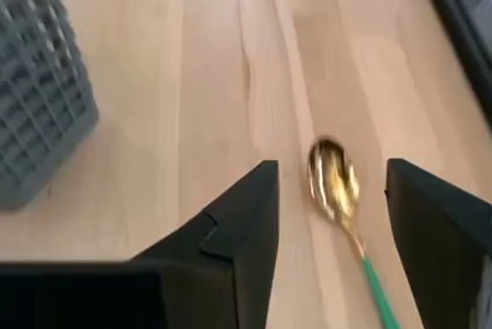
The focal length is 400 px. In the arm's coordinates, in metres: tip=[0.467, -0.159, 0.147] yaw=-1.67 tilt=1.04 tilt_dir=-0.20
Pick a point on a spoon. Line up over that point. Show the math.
Spoon: pixel (332, 190)
Where the gripper would land: (264, 307)
Error right in the image ≈ 0.039 m
Error up in the image ≈ 0.069 m
Image right, in the arm's axes = (cos(yaw), sin(yaw)) = (cos(-1.67), sin(-1.67)) = (-0.099, -0.995)
Image up, in the arm's axes = (-sin(yaw), cos(yaw)) = (0.995, -0.099)
Move = error right × image right + error up × image up = 0.039 × (-0.099, -0.995) + 0.069 × (0.995, -0.099) = (0.065, -0.046) m
Target = tip + move = (0.467, -0.159) + (0.065, -0.046) = (0.532, -0.205) m
Distance to move = √(0.065² + (-0.046)²) = 0.080 m
Already lined up (within 0.02 m)? 0.080 ≥ 0.02, so no
